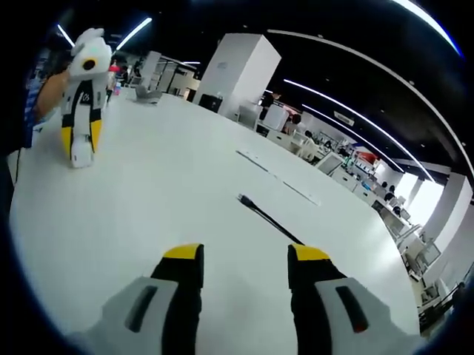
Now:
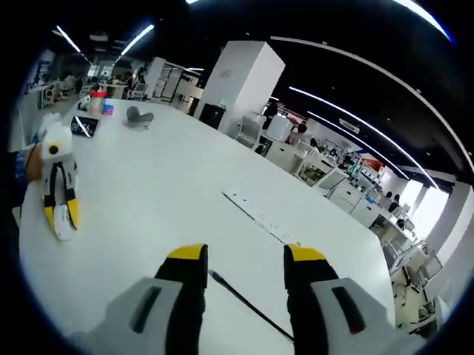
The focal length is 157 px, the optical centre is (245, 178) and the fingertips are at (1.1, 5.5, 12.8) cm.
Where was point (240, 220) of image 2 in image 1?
[255, 170]
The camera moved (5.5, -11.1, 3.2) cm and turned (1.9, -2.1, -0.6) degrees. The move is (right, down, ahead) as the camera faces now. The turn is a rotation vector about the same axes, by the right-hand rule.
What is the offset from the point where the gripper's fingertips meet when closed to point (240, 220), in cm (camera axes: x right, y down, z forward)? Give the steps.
Match in image 1: (255, 170)
Lens distortion: small
Corrected for the turn = (255, 170) rotated by (-1.9, 2.1, 0.6) degrees = (261, 175)
Disparity in y = 175 - 220 = -45 px
Pixels from centre = 175 - 178 = -3 px
Depth = (focal length * move down - pixels from centre * move ahead) / disparity = (157 * (-11.1) - (-3) * 3.2) / (-45) = (-1742.7 - (-9.6)) / (-45) = -1733.1 / (-45) = 38.5 cm
Right of the camera: about -1.3 cm
Down from the camera: about 10.6 cm
From the fingertips = (right, down, depth) - fingertips = (-1.3, 10.6, 38.5) - (1.1, 5.5, 12.8) = (-2.4, 5.1, 25.7) cm
Would the fingertips close on that exact spot? no
